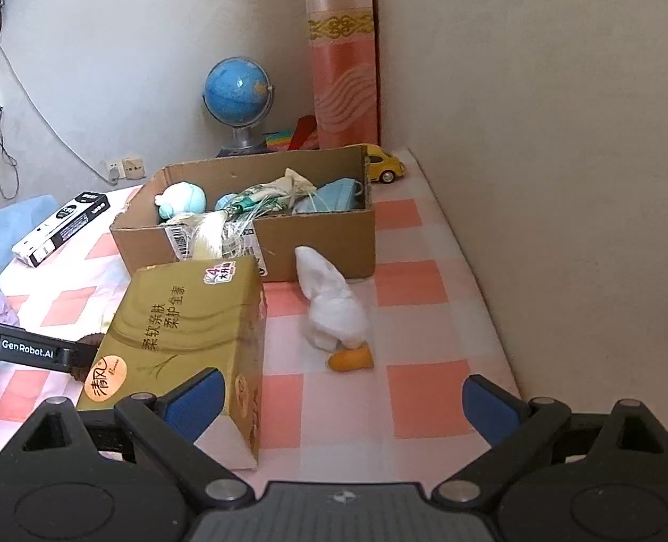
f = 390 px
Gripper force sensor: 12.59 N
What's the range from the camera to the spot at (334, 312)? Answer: Approximately 9.7 in.
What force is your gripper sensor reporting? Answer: 12.59 N
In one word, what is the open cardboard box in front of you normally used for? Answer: Storage
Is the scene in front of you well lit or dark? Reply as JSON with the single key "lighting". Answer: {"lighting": "well lit"}
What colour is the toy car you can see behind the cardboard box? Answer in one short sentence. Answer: The toy car is yellow.
